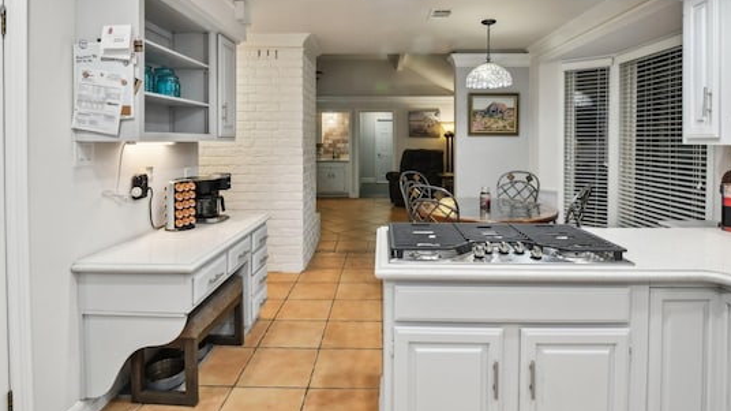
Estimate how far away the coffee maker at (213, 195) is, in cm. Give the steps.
Endpoints: (212, 174), (212, 221)
Real size ≈ 30.8 cm
Size in the image = 221 - 174 = 47 px
Focal length ≈ 440 px
Distance = focal length · real size / size in the image = 440 · 30.8 / 47 = 288.3 cm
